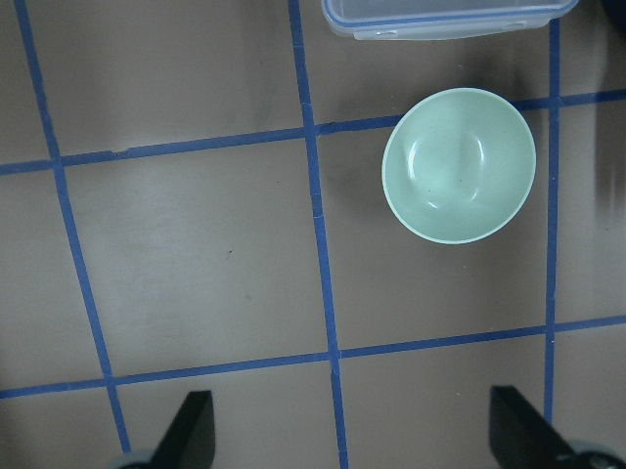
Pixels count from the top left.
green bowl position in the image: (459, 164)
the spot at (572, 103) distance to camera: 17.2 inches
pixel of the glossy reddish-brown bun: Glossy reddish-brown bun not visible
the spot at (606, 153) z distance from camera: 17.7 inches
